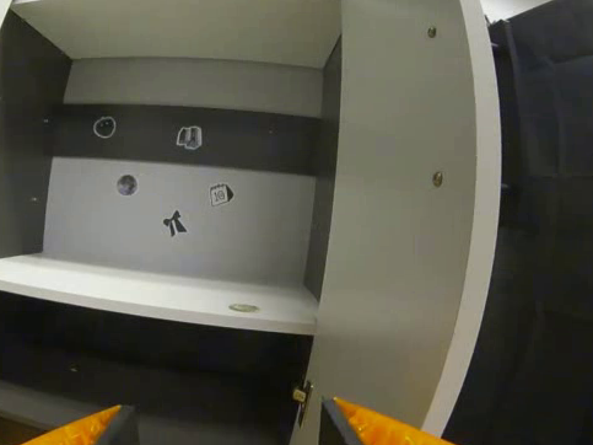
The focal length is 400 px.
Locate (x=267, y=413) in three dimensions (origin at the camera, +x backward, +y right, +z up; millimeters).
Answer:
(-604, -37, -373)

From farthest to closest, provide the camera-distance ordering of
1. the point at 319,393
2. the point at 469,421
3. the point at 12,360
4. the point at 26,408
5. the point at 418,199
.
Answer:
the point at 469,421 → the point at 12,360 → the point at 26,408 → the point at 319,393 → the point at 418,199

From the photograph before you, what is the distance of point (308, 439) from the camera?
39.0 cm

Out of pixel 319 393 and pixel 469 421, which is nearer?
pixel 319 393

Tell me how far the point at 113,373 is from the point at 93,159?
0.46 m

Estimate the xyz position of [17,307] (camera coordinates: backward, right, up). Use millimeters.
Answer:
(-568, -502, -178)

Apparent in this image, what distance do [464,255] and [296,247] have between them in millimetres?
529

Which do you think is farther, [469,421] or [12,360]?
[469,421]

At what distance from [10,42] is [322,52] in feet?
1.64

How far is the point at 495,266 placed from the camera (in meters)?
1.03

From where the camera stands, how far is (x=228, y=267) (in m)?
0.67

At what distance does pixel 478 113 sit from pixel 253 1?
0.43 m

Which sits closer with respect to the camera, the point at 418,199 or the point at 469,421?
the point at 418,199

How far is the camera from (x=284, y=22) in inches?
20.10

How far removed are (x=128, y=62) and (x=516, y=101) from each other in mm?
1053

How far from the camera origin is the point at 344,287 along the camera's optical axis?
35.1 cm

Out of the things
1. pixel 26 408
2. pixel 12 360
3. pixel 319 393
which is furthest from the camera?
pixel 12 360

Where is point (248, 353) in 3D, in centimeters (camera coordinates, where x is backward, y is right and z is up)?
(-71.5, -8.5, -28.6)

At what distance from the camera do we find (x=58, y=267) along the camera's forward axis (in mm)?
528

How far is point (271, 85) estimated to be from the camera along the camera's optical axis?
2.193ft

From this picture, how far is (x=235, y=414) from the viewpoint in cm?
58.1

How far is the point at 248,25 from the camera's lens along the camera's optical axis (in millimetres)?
521

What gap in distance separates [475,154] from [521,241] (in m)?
0.97
